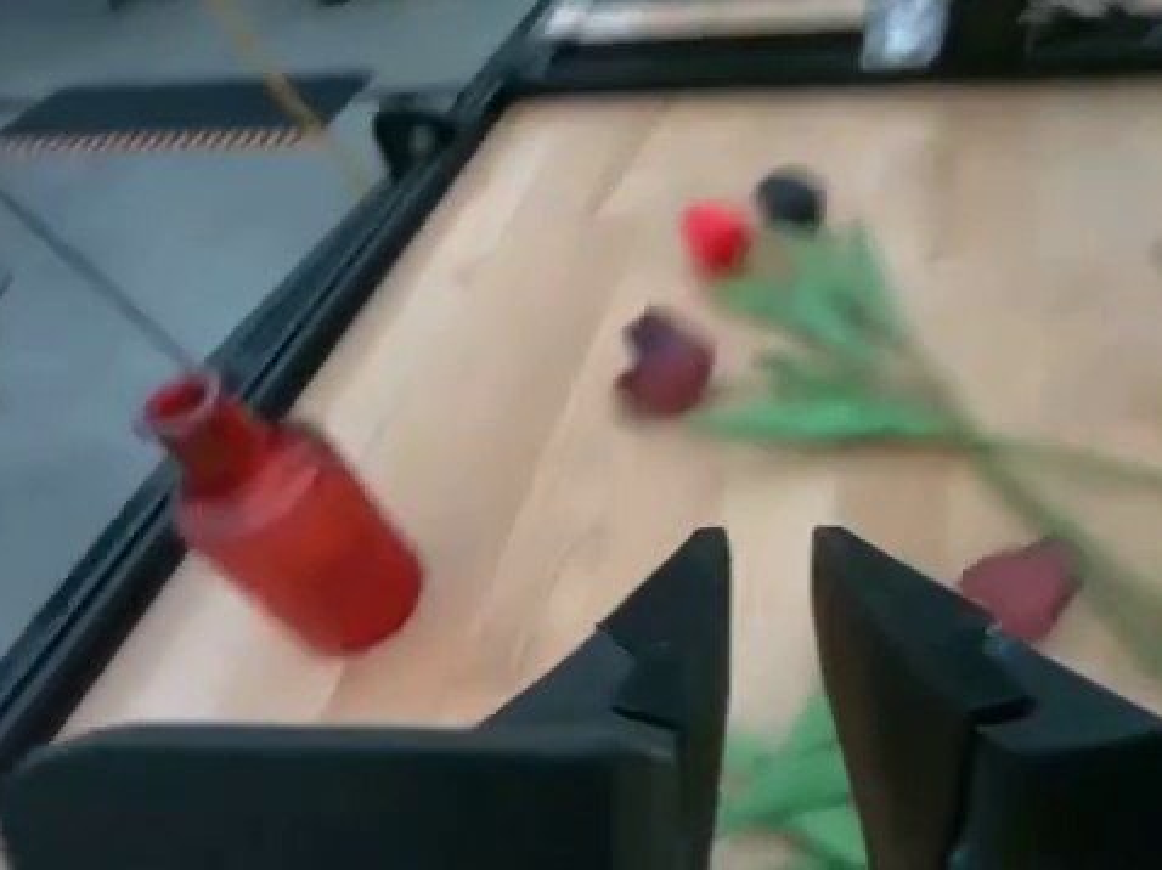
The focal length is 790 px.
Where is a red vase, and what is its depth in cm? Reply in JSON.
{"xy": [278, 518], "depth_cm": 26.8}
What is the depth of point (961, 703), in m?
0.06
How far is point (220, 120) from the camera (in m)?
2.83
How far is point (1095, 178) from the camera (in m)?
0.46
